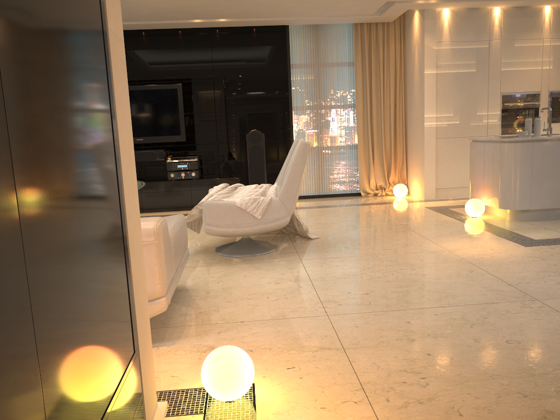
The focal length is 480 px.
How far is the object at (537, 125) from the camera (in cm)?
539.8
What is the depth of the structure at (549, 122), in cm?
547.5
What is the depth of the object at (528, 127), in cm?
539.1
